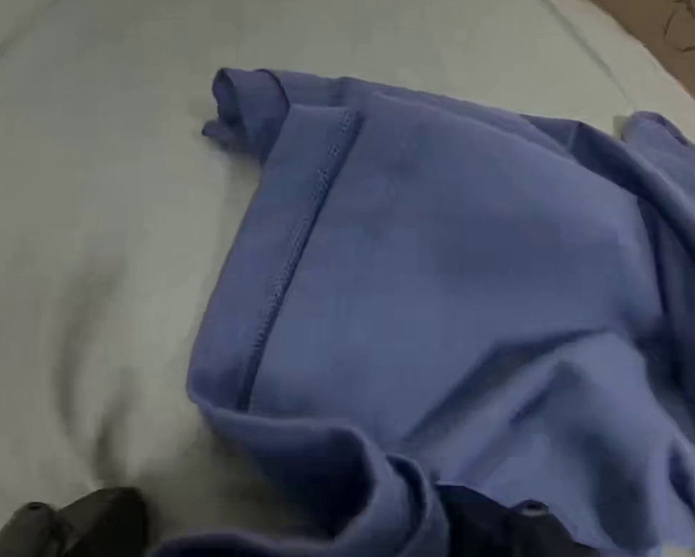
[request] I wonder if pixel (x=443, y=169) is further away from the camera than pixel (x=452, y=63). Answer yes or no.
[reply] No
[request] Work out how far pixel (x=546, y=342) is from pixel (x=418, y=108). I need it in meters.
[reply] 0.089 m
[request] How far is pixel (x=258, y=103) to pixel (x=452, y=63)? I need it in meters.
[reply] 0.139 m
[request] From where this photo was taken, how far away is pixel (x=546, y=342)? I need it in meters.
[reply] 0.118 m
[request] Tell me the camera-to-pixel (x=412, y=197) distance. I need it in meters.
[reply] 0.124 m
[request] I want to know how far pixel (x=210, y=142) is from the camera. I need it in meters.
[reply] 0.136 m
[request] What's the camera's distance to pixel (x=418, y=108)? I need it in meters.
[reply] 0.138 m
